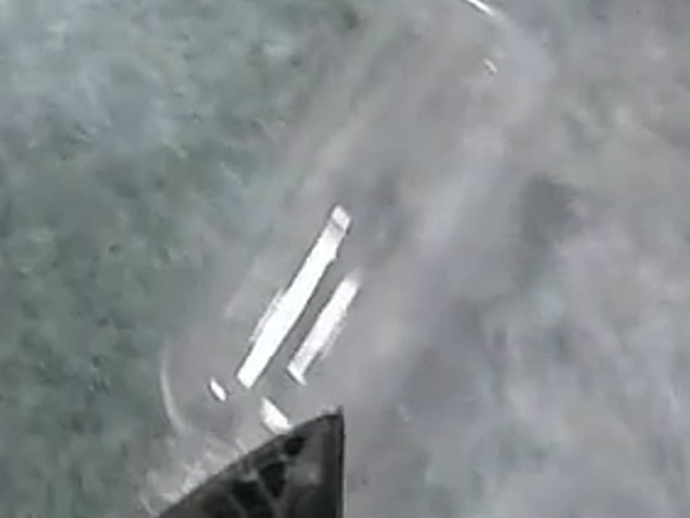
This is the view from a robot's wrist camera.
point (639,298) vs point (246,484) nearer camera - point (246,484)
distance from camera to point (362,101) - 233 mm
3D dist point (362,101) to point (661,487) - 104 mm
camera range to point (106,121) - 235 mm
